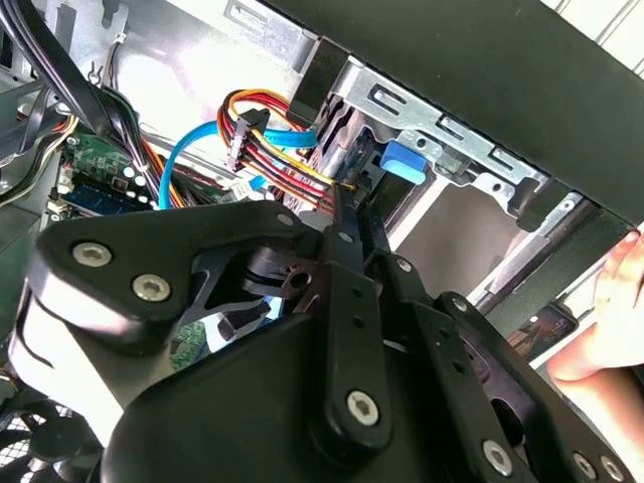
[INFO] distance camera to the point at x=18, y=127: 22 cm
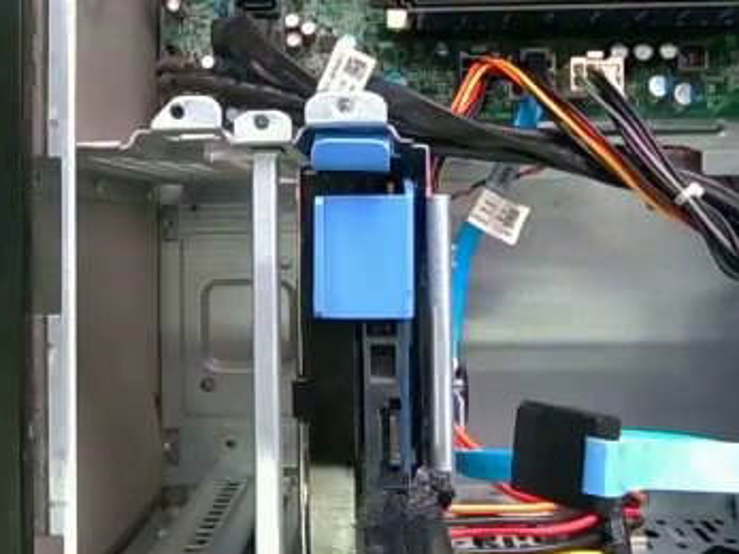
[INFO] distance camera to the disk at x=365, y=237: 18 cm
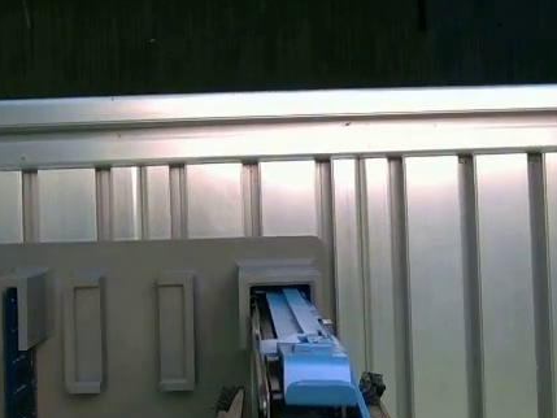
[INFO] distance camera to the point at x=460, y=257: 29 cm
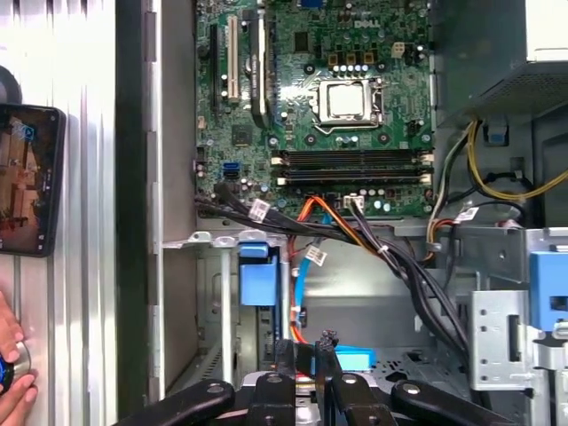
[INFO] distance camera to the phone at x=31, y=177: 38 cm
